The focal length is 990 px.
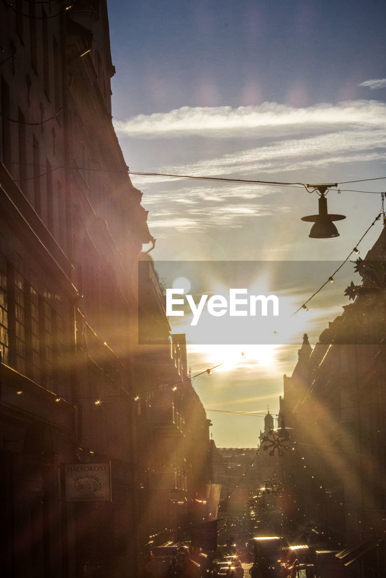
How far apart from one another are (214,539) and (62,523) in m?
45.9

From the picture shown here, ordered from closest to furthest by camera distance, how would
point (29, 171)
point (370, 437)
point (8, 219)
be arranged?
point (8, 219) < point (29, 171) < point (370, 437)

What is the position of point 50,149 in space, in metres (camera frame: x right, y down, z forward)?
(-3.39, -3.31, 23.55)

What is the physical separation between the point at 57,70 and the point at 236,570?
4287 cm

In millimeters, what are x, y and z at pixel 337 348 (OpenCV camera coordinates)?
(10955, 4544, 74541)

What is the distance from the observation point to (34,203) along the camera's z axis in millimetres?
20821

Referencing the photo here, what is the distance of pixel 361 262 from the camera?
23835mm

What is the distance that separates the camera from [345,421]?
213 ft

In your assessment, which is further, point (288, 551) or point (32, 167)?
point (288, 551)

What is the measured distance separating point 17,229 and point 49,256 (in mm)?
3098

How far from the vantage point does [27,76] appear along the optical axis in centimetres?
2042

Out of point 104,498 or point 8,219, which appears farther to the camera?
point 104,498

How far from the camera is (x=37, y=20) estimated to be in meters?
21.8

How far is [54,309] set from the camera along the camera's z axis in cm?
2254

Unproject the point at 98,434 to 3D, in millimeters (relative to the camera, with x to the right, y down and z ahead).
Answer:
(-3100, 4782, 32324)

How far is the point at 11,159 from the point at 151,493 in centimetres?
3905

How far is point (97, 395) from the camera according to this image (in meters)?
31.5

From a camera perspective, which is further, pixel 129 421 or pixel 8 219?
pixel 129 421

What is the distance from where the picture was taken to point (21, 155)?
63.2 ft

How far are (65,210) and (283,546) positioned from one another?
176ft

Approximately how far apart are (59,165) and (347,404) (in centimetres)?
4636

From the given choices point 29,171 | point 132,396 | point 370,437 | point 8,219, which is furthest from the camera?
point 370,437

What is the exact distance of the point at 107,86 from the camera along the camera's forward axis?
127 ft
